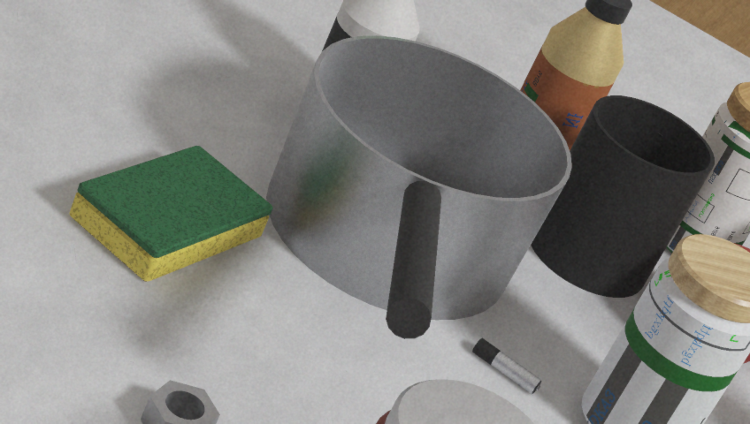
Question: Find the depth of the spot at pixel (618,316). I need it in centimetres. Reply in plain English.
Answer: The spot at pixel (618,316) appears at a camera distance of 111 centimetres.

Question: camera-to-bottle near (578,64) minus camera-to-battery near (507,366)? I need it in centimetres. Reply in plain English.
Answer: The bottle near (578,64) is more remote from the camera than the battery near (507,366) by 17 centimetres.

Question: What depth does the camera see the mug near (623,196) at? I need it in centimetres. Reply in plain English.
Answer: The mug near (623,196) is at a depth of 109 centimetres.

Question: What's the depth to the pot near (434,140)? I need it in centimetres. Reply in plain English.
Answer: From the viewpoint of this photo, the pot near (434,140) is 114 centimetres away.

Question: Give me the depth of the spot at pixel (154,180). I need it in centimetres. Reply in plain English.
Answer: The spot at pixel (154,180) lies at roughly 100 centimetres from the camera.

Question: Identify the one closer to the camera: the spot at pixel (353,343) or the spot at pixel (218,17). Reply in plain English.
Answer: Of the two, the spot at pixel (353,343) and the spot at pixel (218,17), the one nearest the camera is the spot at pixel (353,343).

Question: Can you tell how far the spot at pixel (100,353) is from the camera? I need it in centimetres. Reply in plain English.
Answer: Relative to the camera, the spot at pixel (100,353) sits at a depth of 89 centimetres.

